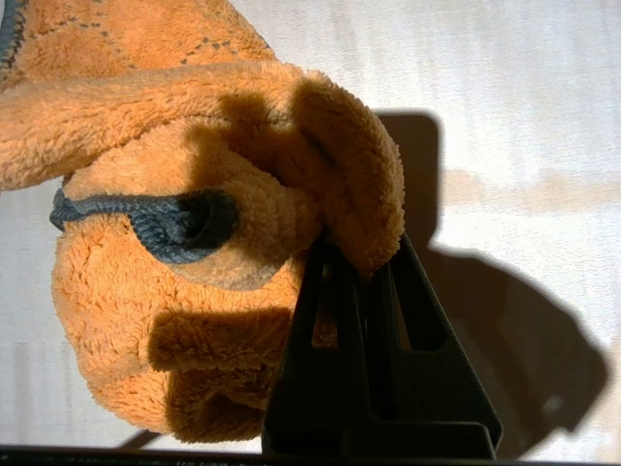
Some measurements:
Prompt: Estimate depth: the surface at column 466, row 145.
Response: 152 millimetres

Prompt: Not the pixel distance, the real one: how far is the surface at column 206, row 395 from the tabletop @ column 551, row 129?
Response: 146 millimetres

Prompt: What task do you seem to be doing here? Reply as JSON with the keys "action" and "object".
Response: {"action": "picking up or handling", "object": "fluffy orange cloth"}

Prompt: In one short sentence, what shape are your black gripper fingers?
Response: They are long and tapered, narrowing towards the tips, with openings cut through them.

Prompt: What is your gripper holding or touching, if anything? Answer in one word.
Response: Cloth

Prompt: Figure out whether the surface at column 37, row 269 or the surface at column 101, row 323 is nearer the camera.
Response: the surface at column 101, row 323

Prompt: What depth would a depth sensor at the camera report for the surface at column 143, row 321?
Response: 115 millimetres

